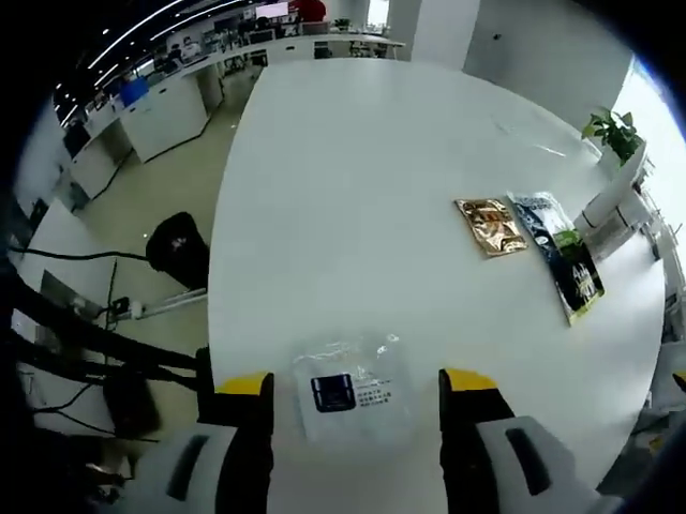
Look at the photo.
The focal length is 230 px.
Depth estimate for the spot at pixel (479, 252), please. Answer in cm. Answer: Approximately 15.3 cm
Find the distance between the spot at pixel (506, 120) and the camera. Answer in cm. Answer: Approximately 32.3 cm
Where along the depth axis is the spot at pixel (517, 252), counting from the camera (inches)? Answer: Approximately 6.2 in
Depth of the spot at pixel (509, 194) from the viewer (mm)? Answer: Approximately 193 mm
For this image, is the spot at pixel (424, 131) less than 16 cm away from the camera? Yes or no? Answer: No
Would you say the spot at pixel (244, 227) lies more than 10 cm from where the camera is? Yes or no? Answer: Yes
